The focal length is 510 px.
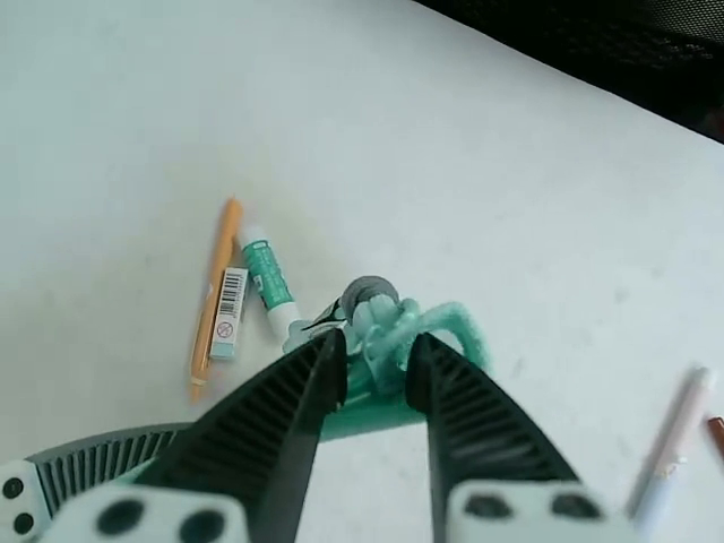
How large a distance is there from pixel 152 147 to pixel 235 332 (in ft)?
0.51

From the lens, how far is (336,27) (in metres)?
0.41

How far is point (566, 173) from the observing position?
1.251 ft

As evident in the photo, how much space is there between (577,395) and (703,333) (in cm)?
10.1

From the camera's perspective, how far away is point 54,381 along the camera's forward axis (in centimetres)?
32.9

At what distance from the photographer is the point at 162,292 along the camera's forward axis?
34.8cm

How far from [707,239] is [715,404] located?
0.12 metres

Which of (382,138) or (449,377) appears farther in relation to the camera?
(382,138)

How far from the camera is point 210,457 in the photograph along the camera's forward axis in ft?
0.29

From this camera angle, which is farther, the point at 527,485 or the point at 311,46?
the point at 311,46

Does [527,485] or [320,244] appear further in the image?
[320,244]

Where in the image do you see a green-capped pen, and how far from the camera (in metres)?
[269,290], 0.336 metres

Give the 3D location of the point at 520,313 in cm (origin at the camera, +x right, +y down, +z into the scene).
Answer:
(11.3, 3.5, 35.2)

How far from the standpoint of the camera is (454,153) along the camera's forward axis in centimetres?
38.4

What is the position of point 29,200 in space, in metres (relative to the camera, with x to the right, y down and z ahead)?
(-0.229, -0.044, 0.362)

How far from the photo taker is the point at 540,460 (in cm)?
8.7

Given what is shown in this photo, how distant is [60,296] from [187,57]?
0.663 feet

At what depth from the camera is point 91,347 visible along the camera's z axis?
0.34m
